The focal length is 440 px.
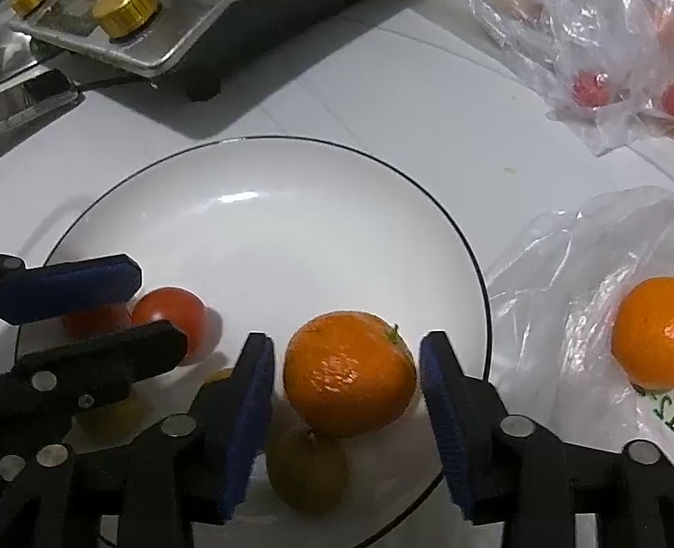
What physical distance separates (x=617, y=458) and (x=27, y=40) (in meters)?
0.622

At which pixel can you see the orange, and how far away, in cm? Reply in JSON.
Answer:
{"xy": [348, 374], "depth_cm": 11.3}

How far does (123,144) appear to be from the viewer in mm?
250

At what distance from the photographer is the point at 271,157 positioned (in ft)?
0.624

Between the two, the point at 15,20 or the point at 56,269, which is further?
the point at 15,20

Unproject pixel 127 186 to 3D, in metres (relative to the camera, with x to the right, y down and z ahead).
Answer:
(-0.096, -0.038, 0.180)

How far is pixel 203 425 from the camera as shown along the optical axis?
0.269 feet

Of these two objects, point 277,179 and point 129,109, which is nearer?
point 277,179

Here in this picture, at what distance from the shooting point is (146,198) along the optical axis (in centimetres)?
18.5

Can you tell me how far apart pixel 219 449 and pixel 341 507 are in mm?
57

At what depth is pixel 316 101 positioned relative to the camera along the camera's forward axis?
26.1 cm

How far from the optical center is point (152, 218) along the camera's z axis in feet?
0.612

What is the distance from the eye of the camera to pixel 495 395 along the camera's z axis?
9.0cm

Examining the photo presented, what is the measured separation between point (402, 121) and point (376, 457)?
0.189 m

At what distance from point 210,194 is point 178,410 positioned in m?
0.098

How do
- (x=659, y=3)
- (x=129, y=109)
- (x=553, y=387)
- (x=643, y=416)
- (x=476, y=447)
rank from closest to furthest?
(x=476, y=447)
(x=553, y=387)
(x=643, y=416)
(x=659, y=3)
(x=129, y=109)

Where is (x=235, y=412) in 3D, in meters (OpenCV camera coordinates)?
(-0.021, 0.030, 0.088)

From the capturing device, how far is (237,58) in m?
0.269
